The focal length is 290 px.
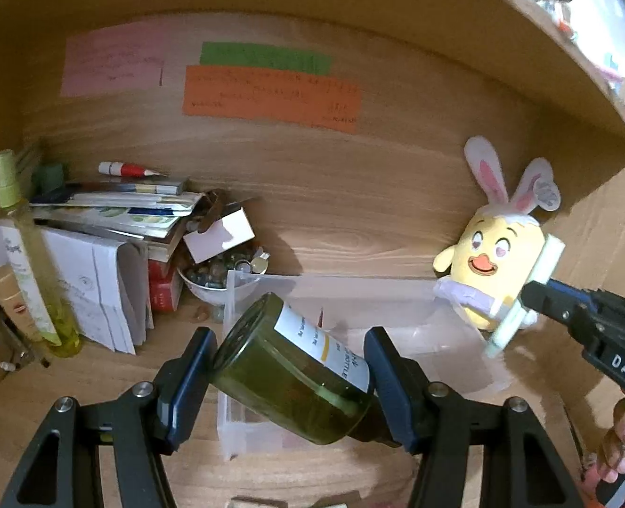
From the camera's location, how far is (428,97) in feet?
1.043

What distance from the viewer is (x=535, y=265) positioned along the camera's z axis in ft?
0.534

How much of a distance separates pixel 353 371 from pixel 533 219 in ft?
1.272

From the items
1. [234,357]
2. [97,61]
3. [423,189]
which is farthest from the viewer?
[423,189]

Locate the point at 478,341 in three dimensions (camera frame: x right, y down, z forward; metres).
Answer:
(0.178, 0.091, 0.262)

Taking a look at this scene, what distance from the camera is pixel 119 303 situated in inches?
8.15

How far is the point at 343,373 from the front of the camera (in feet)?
0.320

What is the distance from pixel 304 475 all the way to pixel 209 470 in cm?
7.8

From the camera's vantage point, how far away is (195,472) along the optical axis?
0.553ft

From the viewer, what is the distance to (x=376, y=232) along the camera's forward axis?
414 millimetres

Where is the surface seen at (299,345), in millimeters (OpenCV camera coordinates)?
(-4, 31, 95)

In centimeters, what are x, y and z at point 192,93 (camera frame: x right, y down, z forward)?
(-13.4, -18.5, 27.3)

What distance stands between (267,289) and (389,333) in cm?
17.0

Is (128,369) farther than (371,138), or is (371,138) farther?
(371,138)

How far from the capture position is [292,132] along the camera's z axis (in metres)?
0.322

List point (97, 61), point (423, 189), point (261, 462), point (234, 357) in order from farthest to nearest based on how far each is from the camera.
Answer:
point (423, 189)
point (97, 61)
point (261, 462)
point (234, 357)

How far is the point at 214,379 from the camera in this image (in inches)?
3.57

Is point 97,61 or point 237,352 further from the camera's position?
point 97,61

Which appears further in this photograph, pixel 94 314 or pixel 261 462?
pixel 94 314

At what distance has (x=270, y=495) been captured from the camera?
0.545 ft

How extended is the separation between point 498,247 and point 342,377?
33.6 cm

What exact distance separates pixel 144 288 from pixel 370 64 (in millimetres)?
357

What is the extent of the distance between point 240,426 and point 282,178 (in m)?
0.282
